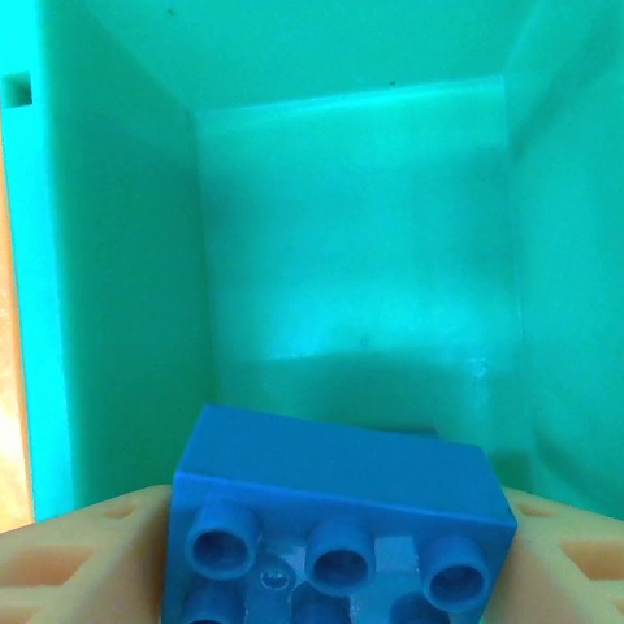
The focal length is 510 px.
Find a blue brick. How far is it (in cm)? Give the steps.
Location: (307, 523)
Edges: (170, 513), (510, 541)
Size in pixels = √((510 − 170)² + (541 − 513)²) = 341 px
Actual size ≈ 4.8 cm
Depth = focal length × actual size ÷ size in pixels = 510 × 4.8 ÷ 341 = 7.2 cm
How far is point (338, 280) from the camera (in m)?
0.164
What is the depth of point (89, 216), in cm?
10.2
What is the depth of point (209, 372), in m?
0.163
